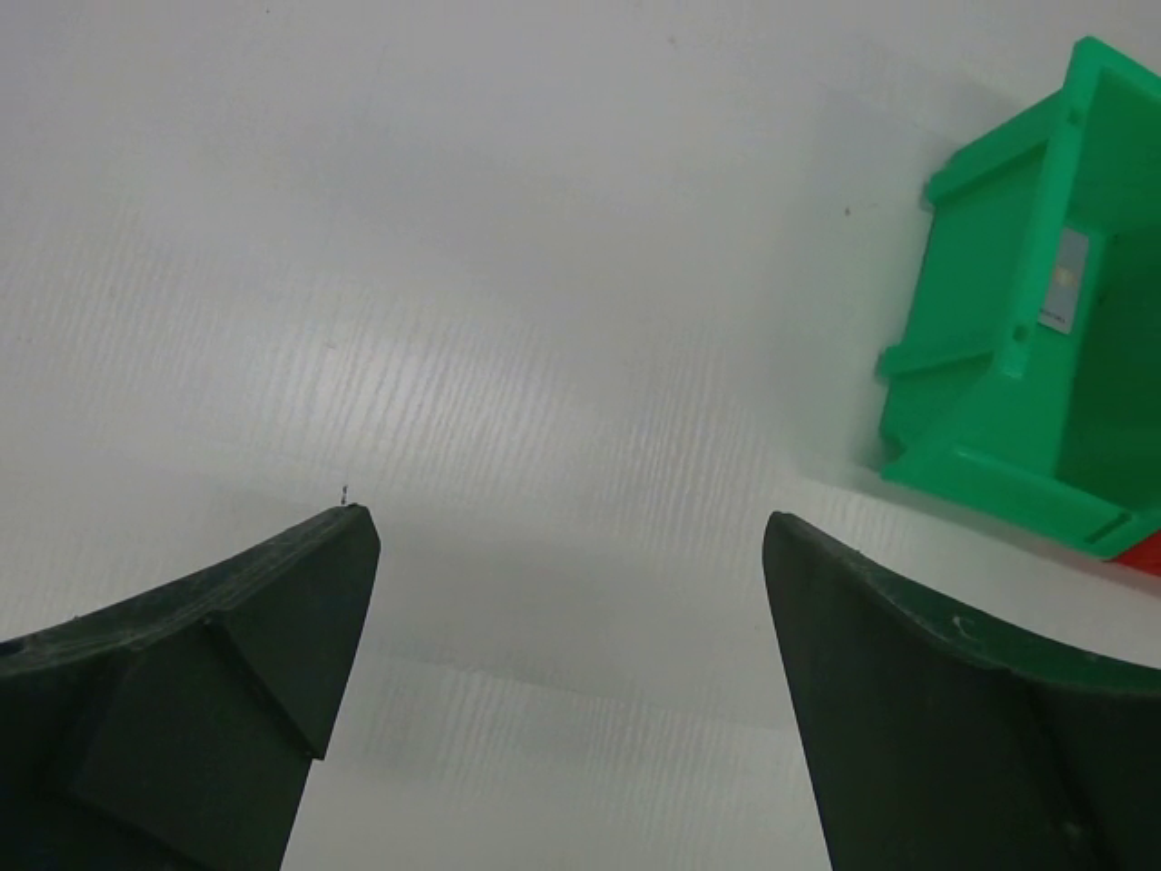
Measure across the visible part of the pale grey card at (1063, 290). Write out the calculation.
Real size ≈ 4.7 cm
Edges: (1054, 327), (1079, 232)
Size in the image = √((1079 − 1054)² + (327 − 232)²) = 98 px
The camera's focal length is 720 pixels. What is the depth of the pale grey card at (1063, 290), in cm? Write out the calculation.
Distance from the camera = focal length × real size ÷ size in the image = 720 × 4.7 ÷ 98 = 34.5 cm
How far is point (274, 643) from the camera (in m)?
0.104
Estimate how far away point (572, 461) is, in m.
0.283
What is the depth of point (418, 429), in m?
0.270
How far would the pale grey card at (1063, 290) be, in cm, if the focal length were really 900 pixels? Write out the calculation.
Distance from the camera = focal length × real size ÷ size in the image = 900 × 4.7 ÷ 98 = 43.2 cm
